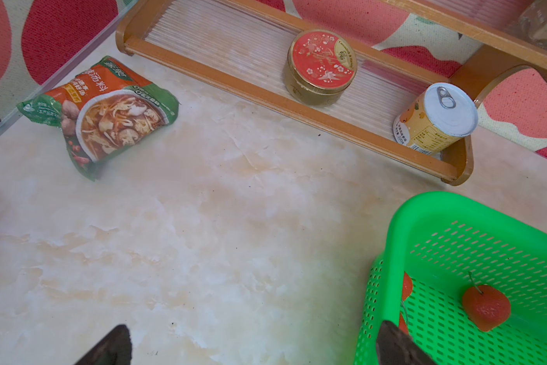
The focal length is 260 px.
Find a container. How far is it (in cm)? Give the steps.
Position in the image: (321, 57)
Opposite edges: (288, 52), (350, 83)
Size in pixels = sqrt((350 - 288)^2 + (83 - 52)^2) = 69 px
Physical size: about 9.4 cm
Depth = focal length * physical size / size in pixels = 260 * 9.4 / 69 = 35.4 cm
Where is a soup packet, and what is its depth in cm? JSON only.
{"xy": [111, 106], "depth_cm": 30.5}
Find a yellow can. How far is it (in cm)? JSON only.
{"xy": [440, 119], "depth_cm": 32.9}
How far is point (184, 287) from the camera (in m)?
0.260
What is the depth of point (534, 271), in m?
0.244
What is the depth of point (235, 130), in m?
0.347
